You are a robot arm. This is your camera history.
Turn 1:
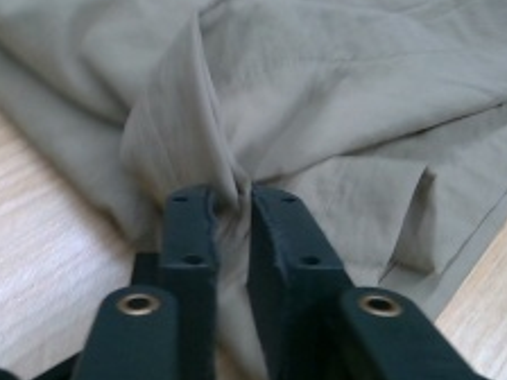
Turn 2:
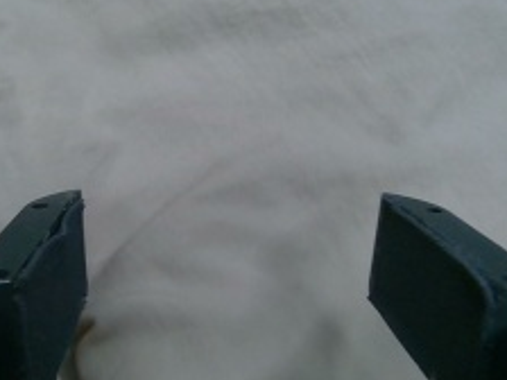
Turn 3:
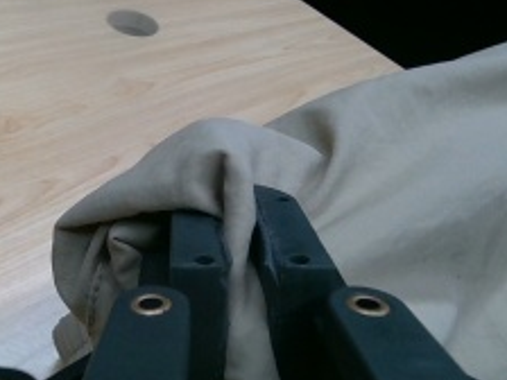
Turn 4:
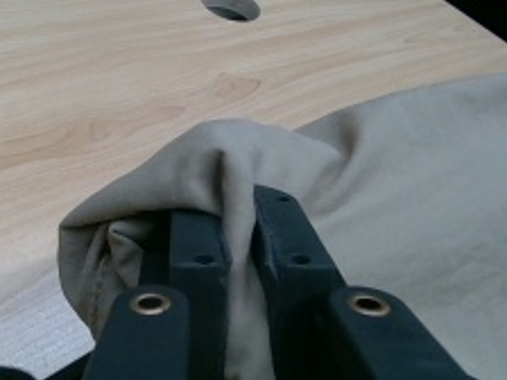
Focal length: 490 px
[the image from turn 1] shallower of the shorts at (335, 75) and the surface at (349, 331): the surface at (349, 331)
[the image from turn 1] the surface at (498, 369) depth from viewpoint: 15.5 centimeters
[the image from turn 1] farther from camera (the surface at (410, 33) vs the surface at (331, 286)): the surface at (410, 33)
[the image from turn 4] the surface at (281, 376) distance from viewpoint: 8.3 centimeters
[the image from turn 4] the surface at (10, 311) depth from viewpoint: 18.5 centimeters
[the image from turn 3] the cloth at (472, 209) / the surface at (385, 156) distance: 3.3 centimeters
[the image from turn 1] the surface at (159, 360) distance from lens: 6.0 centimeters
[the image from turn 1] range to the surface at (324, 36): 20.6 centimeters
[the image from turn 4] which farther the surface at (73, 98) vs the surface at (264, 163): the surface at (73, 98)
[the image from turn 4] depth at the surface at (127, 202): 10.2 centimeters
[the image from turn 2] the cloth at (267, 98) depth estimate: 15.6 centimeters
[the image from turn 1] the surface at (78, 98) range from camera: 16.1 centimeters
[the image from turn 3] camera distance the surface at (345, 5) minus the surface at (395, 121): 83.1 centimeters
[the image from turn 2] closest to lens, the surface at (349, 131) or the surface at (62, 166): the surface at (62, 166)
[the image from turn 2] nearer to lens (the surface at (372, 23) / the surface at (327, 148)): the surface at (327, 148)
